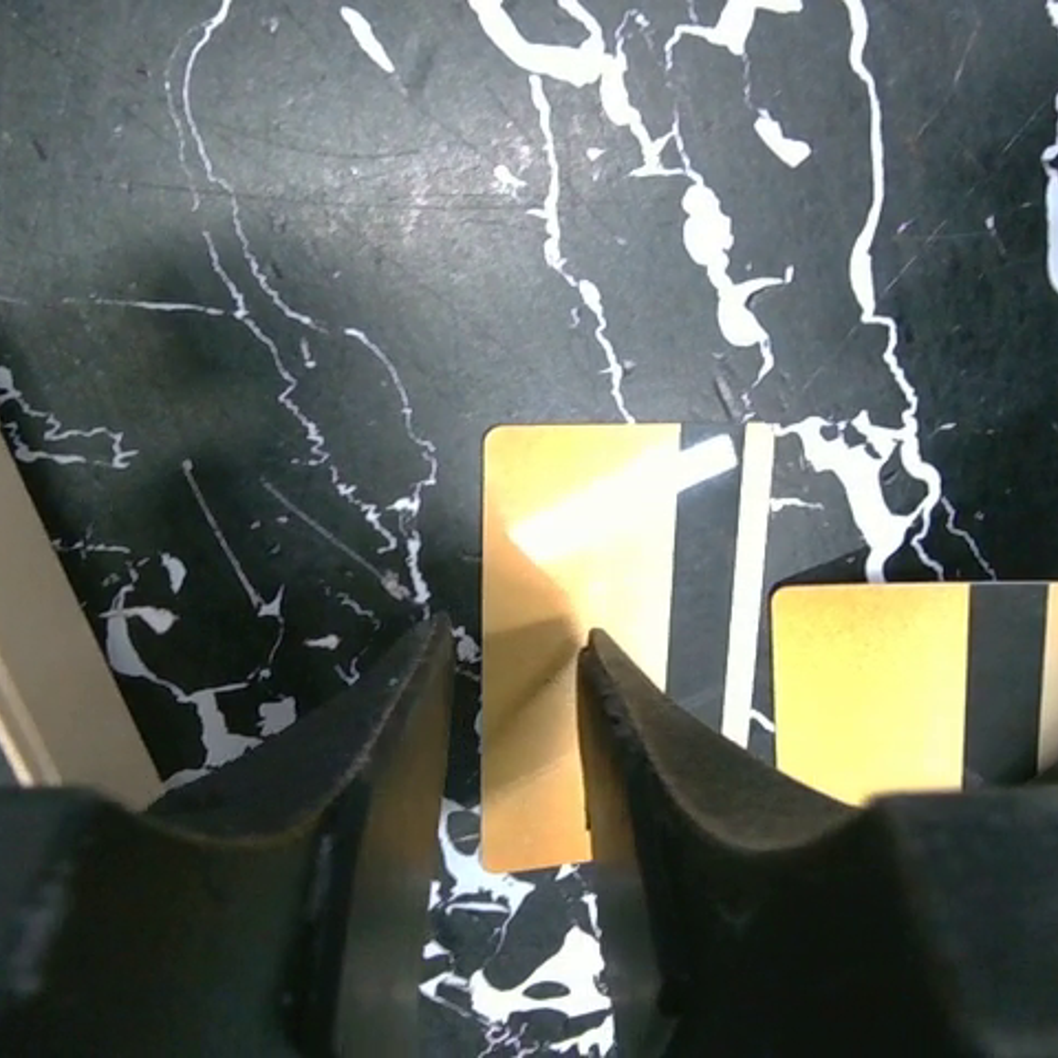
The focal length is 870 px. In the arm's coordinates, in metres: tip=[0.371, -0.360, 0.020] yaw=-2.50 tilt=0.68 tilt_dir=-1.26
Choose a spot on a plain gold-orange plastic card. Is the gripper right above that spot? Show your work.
Plain gold-orange plastic card: pixel (580, 508)
Where the gripper would land: (503, 636)
Gap right in the picture: about 0.013 m
Gap up in the picture: about 0.023 m
Picture right, in the arm's axes = (cos(yaw), sin(yaw)) = (cos(-2.50), sin(-2.50)) = (-0.801, -0.598)
Picture up, in the arm's axes = (-sin(yaw), cos(yaw)) = (0.598, -0.801)
Move = gap right * picture right + gap up * picture up = 0.013 * (-0.801, -0.598) + 0.023 * (0.598, -0.801) = (0.003, -0.026) m
Target = tip + move = (0.371, -0.360) + (0.003, -0.026) = (0.374, -0.386) m
Distance to move = sqrt(0.003^2 + (-0.026)^2) = 0.026 m
Lined up (within 0.02 m)? 0.026 >= 0.02, so no
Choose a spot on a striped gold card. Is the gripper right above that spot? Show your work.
Striped gold card: pixel (889, 684)
Where the gripper would land: (503, 636)
Gap right in the picture: about 0.076 m
Gap up in the picture: about -0.014 m
Picture right, in the arm's axes = (cos(yaw), sin(yaw)) = (cos(-2.50), sin(-2.50)) = (-0.801, -0.598)
Picture up, in the arm's axes = (-sin(yaw), cos(yaw)) = (0.598, -0.801)
Move = gap right * picture right + gap up * picture up = 0.076 * (-0.801, -0.598) + (-0.014) * (0.598, -0.801) = (-0.069, -0.034) m
Target = tip + move = (0.371, -0.360) + (-0.069, -0.034) = (0.302, -0.394) m
Distance to move = sqrt((-0.069)^2 + (-0.034)^2) = 0.077 m
Lined up (within 0.02 m)? 0.077 >= 0.02, so no
